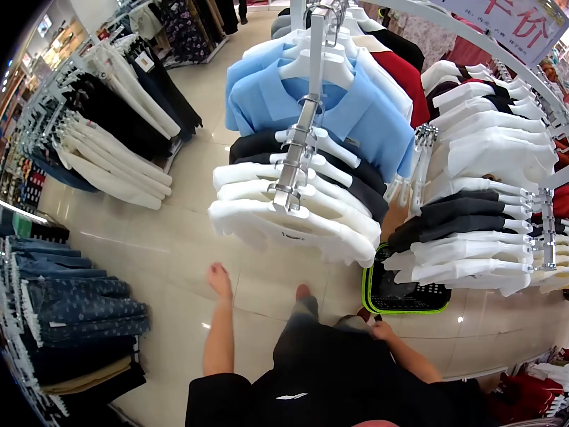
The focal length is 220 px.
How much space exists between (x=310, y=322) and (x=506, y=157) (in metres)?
0.79

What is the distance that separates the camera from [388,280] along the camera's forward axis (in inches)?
51.16

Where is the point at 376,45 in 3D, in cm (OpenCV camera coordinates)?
(18.2, -36.4, 33.8)

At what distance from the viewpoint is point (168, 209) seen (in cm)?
170.0

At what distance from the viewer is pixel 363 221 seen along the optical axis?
442 millimetres

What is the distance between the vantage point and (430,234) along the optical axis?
510 millimetres

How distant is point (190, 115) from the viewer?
5.369 ft

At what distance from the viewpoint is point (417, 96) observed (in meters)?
0.41

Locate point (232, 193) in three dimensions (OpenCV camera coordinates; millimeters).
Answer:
(-119, -45, 494)

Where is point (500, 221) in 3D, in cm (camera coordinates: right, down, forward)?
(56.4, 1.8, 36.9)

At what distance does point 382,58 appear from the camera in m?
0.35

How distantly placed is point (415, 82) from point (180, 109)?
1.70m

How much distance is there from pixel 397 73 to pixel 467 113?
27.0 centimetres

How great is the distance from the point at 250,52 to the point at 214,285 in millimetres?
627

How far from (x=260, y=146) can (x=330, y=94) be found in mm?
198

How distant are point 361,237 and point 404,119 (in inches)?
10.00

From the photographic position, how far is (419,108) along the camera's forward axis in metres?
0.45

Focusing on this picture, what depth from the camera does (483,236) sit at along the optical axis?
0.38m
